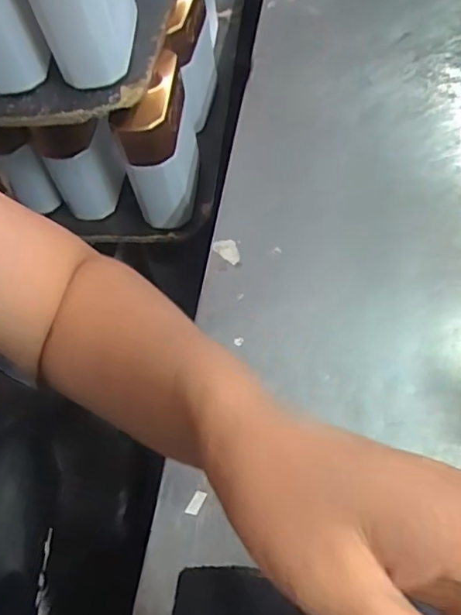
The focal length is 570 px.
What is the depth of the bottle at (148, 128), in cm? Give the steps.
Edges: (155, 67), (190, 217)
True size: about 15.2 cm
Apparent size = sqrt((190 - 155)^2 + (217 - 67)^2) = 154 px
Depth = focal length * true size / apparent size = 570 * 15.2 / 154 = 56.3 cm
